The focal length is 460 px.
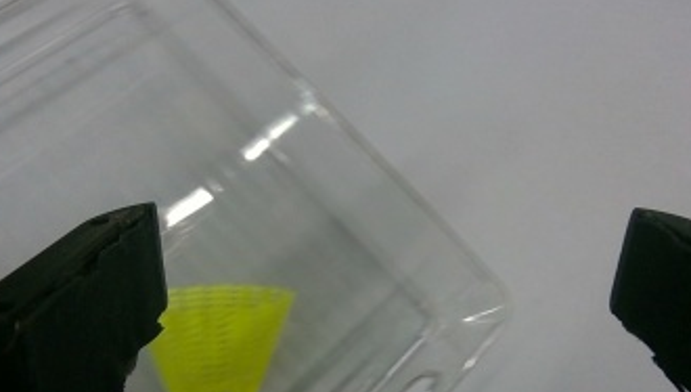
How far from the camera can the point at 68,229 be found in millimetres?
222

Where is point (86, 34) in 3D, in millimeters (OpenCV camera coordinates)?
(-144, -90, 254)

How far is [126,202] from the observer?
0.751 feet

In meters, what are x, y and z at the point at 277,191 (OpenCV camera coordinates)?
(-0.036, -0.002, 0.239)

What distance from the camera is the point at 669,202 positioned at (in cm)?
26.7

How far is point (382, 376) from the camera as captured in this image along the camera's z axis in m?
0.219

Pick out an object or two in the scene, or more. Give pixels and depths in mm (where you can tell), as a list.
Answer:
- tray (342,269): 231 mm
- yellow shuttlecock (220,363)

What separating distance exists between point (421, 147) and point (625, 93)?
14.2 centimetres

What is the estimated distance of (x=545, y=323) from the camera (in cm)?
23.6

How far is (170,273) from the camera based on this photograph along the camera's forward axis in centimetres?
22.1

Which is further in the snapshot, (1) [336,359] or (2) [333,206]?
(2) [333,206]

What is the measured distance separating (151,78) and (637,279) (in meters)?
0.246

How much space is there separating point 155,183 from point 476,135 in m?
0.178

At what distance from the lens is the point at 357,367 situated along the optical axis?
0.218 meters

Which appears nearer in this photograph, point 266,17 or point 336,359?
point 336,359

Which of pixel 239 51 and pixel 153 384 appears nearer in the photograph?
pixel 153 384

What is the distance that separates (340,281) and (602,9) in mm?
254

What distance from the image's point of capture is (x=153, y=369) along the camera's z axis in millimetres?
208
